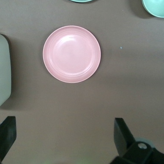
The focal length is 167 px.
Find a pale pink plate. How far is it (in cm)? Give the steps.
Position in the image: (72, 54)
Endpoints: (42, 54), (100, 54)
Apparent span = 100 - 42 = 58 px
Actual span ~ 20.1 cm
Distance from the camera = focal length * actual span / apparent span = 167 * 20.1 / 58 = 57.9 cm
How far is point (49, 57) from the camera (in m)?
0.590
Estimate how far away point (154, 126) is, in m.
0.642
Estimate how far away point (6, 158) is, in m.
0.690
